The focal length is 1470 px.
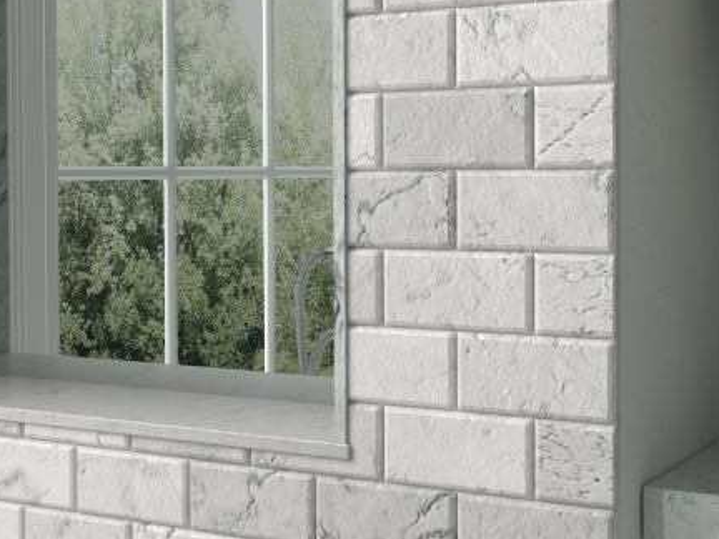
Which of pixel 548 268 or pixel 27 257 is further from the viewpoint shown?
pixel 27 257

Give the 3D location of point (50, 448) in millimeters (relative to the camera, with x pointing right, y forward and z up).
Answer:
(-306, 1448, -178)

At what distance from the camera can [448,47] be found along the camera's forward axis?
1234 millimetres

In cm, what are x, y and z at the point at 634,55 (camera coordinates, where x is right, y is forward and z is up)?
(22, 122, 17)

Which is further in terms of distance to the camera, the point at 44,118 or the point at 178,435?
the point at 44,118

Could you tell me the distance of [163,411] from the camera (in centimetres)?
146

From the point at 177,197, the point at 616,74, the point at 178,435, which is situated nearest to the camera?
the point at 616,74

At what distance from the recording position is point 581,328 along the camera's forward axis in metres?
1.20

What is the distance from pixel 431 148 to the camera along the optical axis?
125 centimetres

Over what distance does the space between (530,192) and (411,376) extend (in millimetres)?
187

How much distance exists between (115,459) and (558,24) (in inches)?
23.1

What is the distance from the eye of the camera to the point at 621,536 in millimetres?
1216

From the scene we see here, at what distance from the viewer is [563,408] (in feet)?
3.97

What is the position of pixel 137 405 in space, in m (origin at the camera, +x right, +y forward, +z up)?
(-0.23, 1.50, -0.14)

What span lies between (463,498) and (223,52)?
1.83ft

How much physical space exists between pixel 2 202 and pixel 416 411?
66 cm

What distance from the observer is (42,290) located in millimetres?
1673

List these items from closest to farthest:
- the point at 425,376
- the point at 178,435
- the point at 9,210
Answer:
the point at 425,376 → the point at 178,435 → the point at 9,210

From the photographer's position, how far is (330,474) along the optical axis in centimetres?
131

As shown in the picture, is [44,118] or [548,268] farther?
[44,118]

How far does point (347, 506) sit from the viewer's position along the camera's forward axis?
4.27 ft

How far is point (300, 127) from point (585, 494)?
50cm

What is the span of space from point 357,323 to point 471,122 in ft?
0.66
